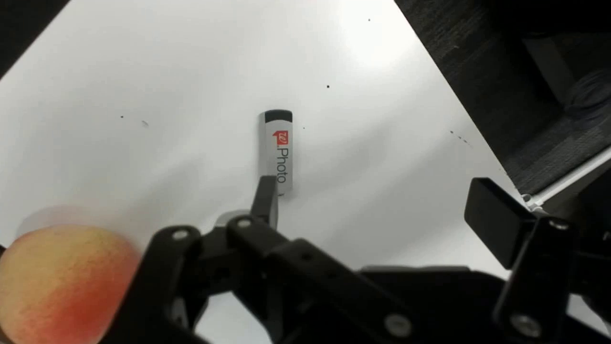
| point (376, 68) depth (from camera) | 21.5 cm |
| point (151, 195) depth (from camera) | 23.0 cm |
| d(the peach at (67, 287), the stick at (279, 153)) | 13.5 cm |
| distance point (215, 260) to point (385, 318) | 6.1 cm |
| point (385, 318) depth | 6.9 cm |
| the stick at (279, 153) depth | 22.0 cm |
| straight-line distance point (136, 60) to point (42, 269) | 12.2 cm |
